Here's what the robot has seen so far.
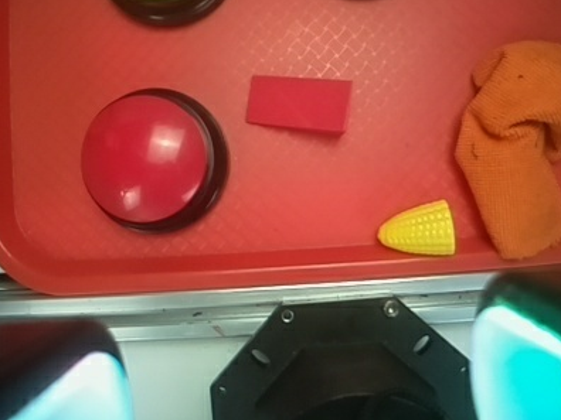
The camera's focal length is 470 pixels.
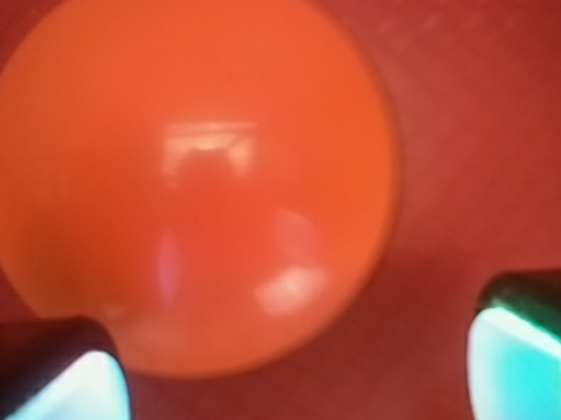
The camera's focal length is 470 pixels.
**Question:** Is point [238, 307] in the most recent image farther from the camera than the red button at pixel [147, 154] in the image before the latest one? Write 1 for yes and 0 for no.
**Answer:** 0

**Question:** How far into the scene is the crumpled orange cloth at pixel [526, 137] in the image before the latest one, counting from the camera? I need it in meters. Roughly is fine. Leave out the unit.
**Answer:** 0.26

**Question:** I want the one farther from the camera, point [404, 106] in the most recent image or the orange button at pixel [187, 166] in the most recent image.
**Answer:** point [404, 106] in the most recent image

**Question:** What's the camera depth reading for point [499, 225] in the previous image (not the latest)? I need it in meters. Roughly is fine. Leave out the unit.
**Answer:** 0.27

